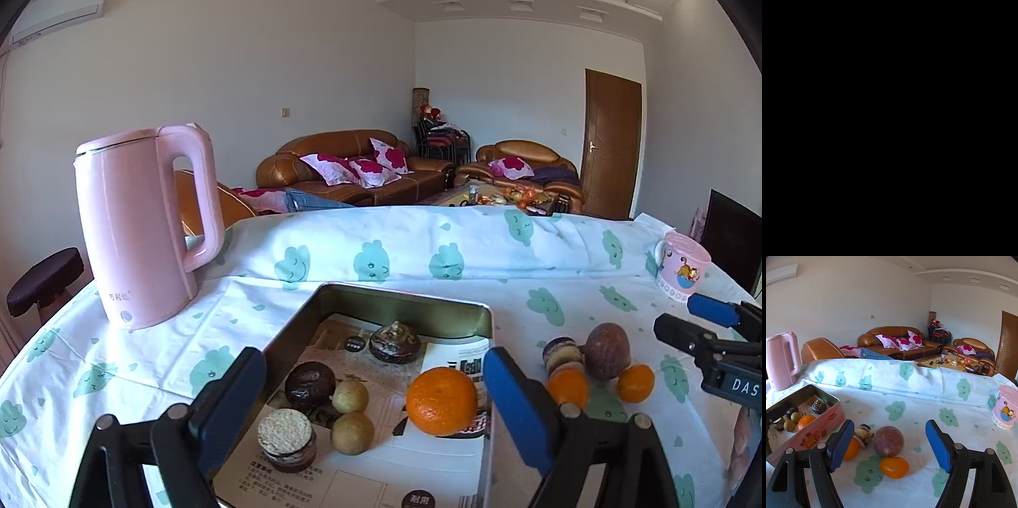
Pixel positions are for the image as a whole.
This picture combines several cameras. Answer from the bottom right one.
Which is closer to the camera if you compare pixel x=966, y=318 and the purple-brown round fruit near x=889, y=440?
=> the purple-brown round fruit near x=889, y=440
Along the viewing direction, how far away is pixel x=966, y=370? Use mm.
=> 1439 mm
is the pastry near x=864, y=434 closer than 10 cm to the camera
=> no
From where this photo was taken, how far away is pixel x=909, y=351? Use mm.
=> 2342 mm
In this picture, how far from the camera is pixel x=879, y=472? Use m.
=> 0.140 m
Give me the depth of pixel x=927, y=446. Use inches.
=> 7.2 in
